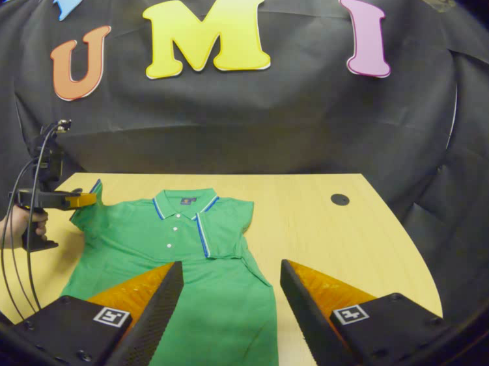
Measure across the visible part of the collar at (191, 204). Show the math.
Actual size ~ 16.1 cm
Opposite edges: (155, 206), (214, 203)
Size in pixels = sqrt((214 - 155)**2 + (206 - 203)**2) = 59 px
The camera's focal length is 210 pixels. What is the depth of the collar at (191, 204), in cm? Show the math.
Depth = focal length * actual size / size in pixels = 210 * 16.1 / 59 = 57.3 cm
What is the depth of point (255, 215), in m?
0.49
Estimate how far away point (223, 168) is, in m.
0.67
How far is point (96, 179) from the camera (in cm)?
68.7
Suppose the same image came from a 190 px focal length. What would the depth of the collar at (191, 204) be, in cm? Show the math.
Depth = focal length * actual size / size in pixels = 190 * 16.1 / 59 = 51.8 cm
